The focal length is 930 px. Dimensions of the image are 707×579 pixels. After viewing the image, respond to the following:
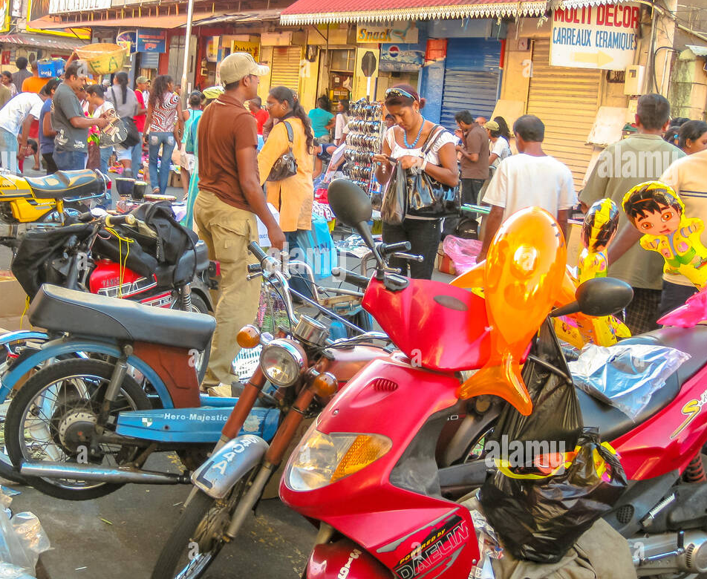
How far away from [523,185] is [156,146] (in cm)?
1010

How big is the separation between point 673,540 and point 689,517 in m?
0.11

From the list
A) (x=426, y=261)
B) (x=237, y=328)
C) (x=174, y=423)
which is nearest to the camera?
(x=174, y=423)

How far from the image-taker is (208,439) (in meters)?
3.83

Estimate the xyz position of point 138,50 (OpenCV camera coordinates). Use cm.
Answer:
(-694, -773, 2989)

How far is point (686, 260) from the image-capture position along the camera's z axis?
4545 millimetres

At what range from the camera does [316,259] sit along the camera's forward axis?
7044 mm

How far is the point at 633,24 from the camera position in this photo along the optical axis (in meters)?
13.2

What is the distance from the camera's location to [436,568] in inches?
107

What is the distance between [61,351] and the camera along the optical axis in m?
3.92

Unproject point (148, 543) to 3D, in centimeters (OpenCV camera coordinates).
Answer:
(-85, 105, 382)

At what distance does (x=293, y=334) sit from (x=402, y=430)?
0.72 meters

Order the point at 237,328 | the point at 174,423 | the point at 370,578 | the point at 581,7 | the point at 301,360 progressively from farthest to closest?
the point at 581,7 → the point at 237,328 → the point at 174,423 → the point at 301,360 → the point at 370,578

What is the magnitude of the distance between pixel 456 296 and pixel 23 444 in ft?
7.00

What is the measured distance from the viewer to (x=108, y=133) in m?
12.6

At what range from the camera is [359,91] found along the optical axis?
1946 centimetres

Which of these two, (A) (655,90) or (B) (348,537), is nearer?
(B) (348,537)

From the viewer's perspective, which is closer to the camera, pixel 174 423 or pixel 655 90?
pixel 174 423

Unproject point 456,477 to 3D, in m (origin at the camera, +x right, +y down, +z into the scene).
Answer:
(0.33, 0.61, 3.06)

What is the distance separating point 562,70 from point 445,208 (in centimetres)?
940

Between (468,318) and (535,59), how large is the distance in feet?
43.4

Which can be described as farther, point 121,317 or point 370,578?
point 121,317

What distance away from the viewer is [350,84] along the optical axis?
2039cm
